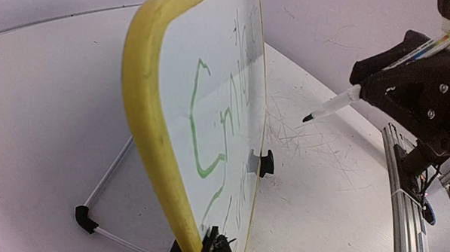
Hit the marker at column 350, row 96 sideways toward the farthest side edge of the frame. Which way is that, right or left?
left
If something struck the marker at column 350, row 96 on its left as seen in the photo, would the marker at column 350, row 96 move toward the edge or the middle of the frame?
the edge
